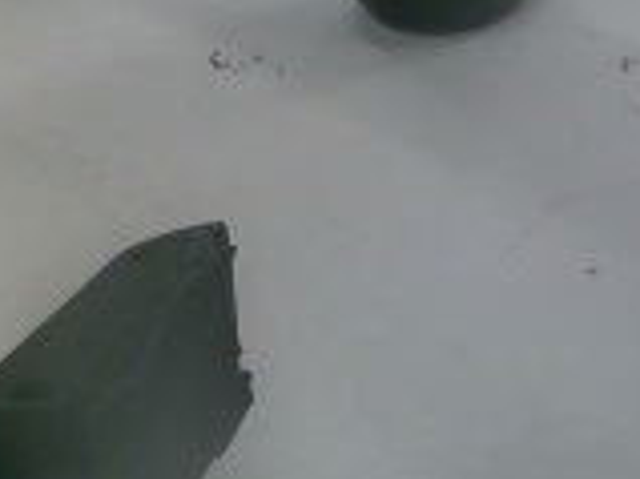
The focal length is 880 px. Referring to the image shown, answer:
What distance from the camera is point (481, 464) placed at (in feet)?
0.510

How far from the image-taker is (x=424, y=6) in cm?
26.7

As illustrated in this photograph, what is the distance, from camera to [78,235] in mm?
235

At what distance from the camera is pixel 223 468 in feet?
0.556

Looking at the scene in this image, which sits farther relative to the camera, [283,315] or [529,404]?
[283,315]

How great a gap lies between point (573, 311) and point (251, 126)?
11.8 centimetres

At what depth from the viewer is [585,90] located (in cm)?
23.7

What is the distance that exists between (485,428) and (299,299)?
0.056m

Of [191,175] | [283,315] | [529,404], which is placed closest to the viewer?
[529,404]

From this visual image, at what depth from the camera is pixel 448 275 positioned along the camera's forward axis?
19.4 centimetres

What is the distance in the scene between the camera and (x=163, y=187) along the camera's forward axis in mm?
244

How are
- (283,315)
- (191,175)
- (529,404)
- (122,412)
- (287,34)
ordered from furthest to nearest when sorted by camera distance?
(287,34) > (191,175) > (283,315) > (529,404) > (122,412)

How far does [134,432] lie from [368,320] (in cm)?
11.8

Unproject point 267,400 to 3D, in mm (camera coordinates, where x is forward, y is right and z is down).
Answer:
(179, -9, 32)

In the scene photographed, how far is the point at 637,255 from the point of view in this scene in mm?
185

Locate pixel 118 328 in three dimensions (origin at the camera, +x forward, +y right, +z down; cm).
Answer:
(8.0, -1.7, 0.8)

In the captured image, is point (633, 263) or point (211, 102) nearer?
point (633, 263)

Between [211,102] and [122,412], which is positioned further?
[211,102]

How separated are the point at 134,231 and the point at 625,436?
5.26 inches

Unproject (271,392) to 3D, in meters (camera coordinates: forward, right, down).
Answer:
(0.181, -0.009, 0.031)

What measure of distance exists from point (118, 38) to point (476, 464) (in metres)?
0.220

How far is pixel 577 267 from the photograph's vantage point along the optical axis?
187 millimetres
